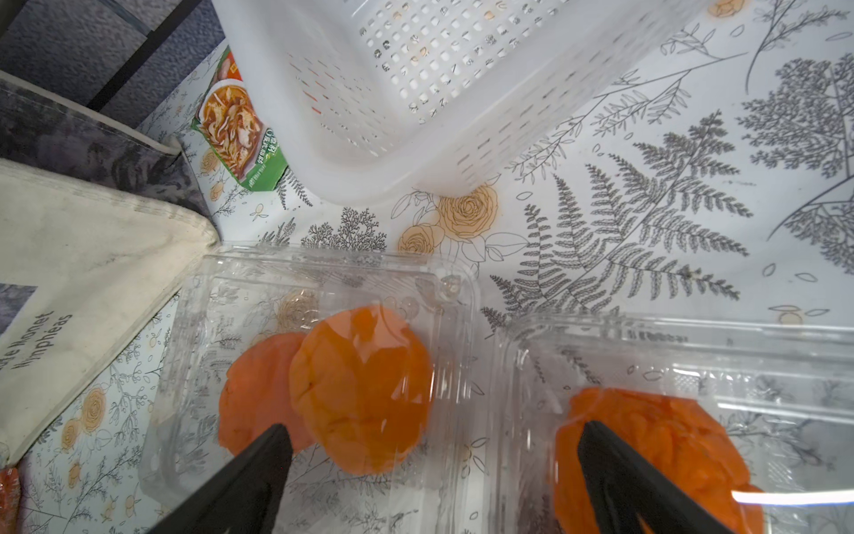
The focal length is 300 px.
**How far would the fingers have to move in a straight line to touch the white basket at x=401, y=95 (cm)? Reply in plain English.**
The distance from the fingertips to the white basket at x=401, y=95 is 21.4cm.

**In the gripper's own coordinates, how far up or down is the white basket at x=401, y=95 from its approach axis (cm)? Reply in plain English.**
The TCP, moving up or down in the gripper's frame to center on the white basket at x=401, y=95, needs to go 9.3cm up.

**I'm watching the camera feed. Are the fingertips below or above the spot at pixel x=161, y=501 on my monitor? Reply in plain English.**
The fingertips appear above the spot at pixel x=161, y=501 in the photo.

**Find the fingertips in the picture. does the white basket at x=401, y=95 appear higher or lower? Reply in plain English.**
The white basket at x=401, y=95 is higher in the picture.

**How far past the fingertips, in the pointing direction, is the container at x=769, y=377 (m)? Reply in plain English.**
In the gripper's forward direction, the gap from the tips to the container at x=769, y=377 measures 0.032m.

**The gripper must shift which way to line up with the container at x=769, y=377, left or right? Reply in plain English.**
With the gripper as reference, the container at x=769, y=377 sits to the right.

